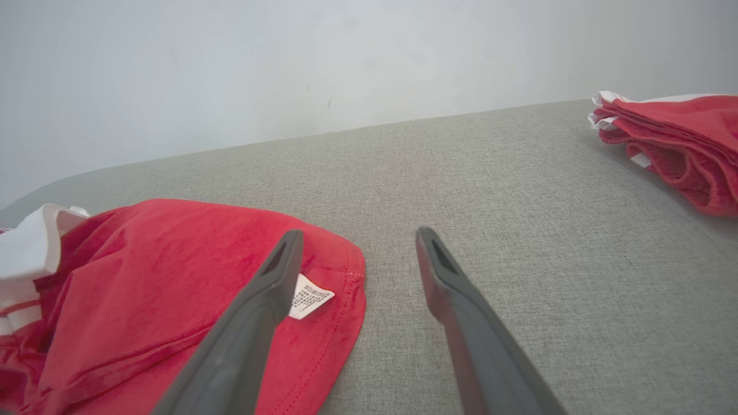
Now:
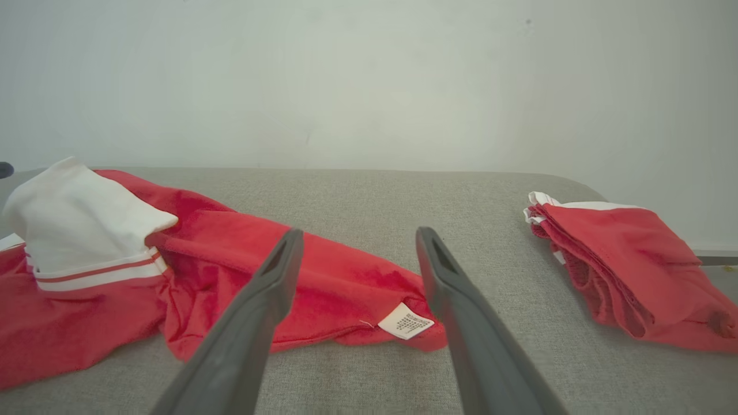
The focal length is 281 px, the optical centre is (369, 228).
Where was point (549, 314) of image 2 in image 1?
[646, 214]
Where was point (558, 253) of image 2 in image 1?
[638, 157]
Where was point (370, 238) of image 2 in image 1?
[416, 171]
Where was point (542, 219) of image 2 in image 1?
[614, 118]
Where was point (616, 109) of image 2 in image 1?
[663, 21]
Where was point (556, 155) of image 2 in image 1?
[601, 84]
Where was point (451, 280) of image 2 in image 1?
on the gripper
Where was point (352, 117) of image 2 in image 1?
[372, 76]
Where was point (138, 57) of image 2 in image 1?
[154, 49]
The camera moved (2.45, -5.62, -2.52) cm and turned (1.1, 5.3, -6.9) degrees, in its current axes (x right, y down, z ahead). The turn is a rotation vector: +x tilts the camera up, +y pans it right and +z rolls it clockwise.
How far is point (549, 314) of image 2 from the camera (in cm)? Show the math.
Match in image 1: (646, 214)
Lens distortion: too large to triangulate
Estimated depth ≈ 23.4 cm
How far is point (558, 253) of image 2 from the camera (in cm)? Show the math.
Match in image 1: (638, 157)
Lens distortion: too large to triangulate
Estimated depth ≈ 28.2 cm
